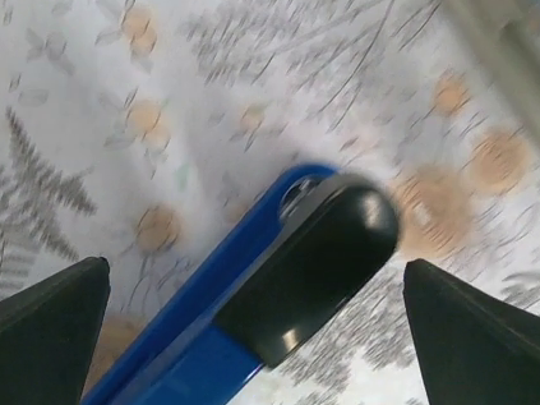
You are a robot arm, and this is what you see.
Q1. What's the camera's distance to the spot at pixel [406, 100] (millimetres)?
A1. Approximately 216 millimetres.

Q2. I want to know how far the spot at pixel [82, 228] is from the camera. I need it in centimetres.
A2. Somewhere near 19.1 centimetres.

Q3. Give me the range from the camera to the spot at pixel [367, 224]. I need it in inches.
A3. I'd estimate 5.7 inches.

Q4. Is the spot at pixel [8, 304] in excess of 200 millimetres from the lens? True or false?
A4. false

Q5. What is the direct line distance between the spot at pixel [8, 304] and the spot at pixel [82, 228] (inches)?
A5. My estimate is 3.5 inches.

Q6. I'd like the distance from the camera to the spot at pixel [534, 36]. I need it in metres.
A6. 0.201 metres or so.

